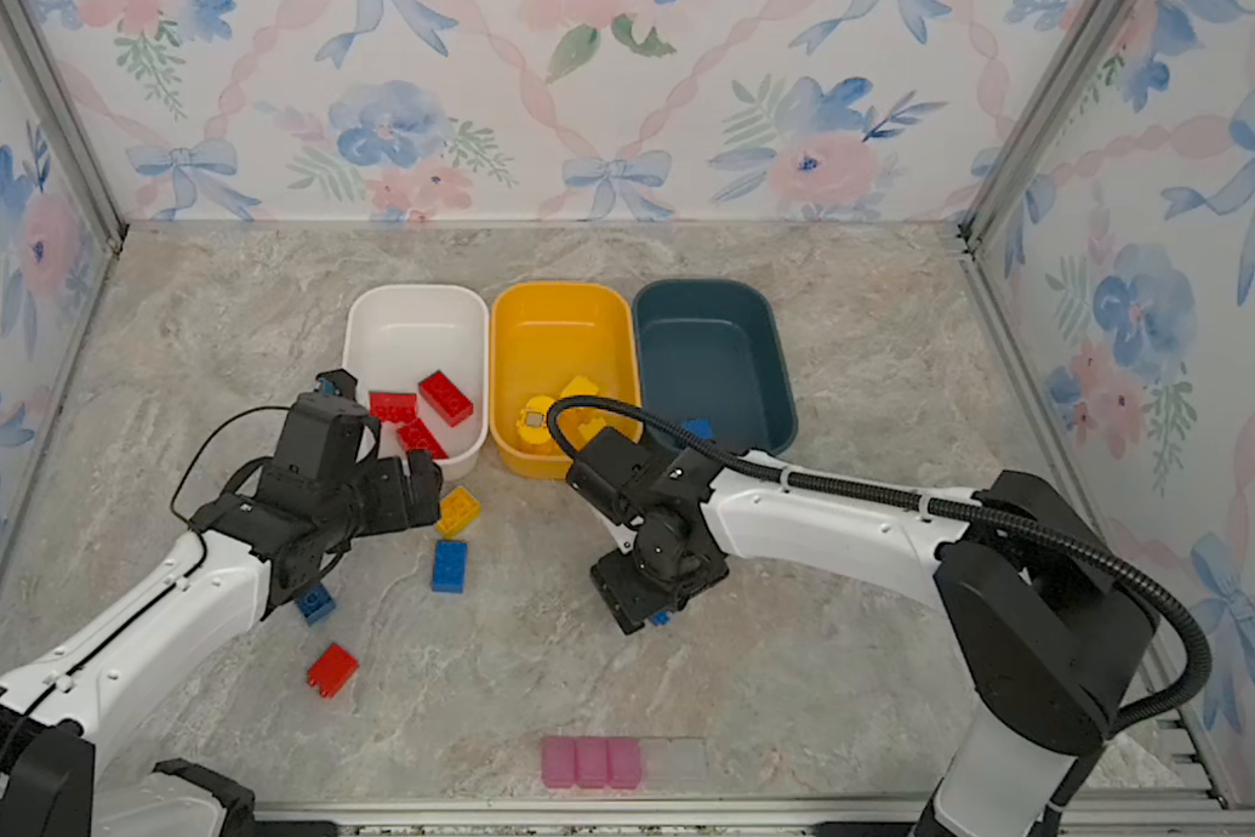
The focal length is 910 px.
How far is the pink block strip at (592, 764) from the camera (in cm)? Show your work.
Edge pixels: (541, 764), (642, 764)
True span: about 9.1 cm
Span in pixels = 642 - 541 = 101 px
Distance = focal length * true span / span in pixels = 910 * 9.1 / 101 = 82.0 cm
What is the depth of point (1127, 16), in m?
0.98
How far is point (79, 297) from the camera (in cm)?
120.1
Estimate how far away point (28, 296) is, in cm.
106.7
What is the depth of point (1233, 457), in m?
0.84
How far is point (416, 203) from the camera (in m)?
1.25
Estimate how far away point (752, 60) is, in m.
1.06
